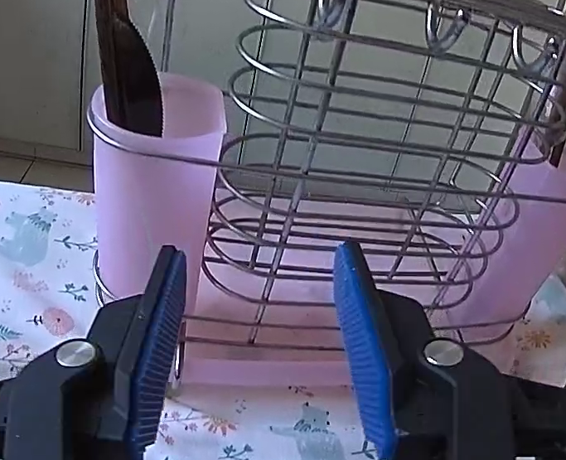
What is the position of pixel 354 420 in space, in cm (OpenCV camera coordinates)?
(4.2, 11.5, 28.8)

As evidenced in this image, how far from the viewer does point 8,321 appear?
28.3 centimetres

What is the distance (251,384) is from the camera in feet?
0.90

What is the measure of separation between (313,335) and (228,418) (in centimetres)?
6.8

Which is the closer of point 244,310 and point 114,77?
point 114,77

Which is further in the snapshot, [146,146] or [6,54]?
[6,54]

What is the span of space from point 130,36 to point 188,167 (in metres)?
0.06

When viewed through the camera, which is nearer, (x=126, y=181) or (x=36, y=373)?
(x=36, y=373)

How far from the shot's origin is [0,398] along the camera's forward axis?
0.07 m

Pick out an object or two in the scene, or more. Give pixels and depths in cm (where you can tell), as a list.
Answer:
- dark knife (134,78): 20.6 cm
- wire utensil rack (383,111)

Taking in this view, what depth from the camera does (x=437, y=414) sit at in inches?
2.98

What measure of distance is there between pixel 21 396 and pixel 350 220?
12.61 inches

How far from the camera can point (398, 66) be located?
1.09 meters

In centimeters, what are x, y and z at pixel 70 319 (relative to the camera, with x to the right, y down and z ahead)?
(-13.0, 6.0, 29.8)

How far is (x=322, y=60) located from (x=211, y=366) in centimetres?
91.9

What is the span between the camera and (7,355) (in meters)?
0.26

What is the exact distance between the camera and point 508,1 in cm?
17.8

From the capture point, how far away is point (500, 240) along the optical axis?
264mm
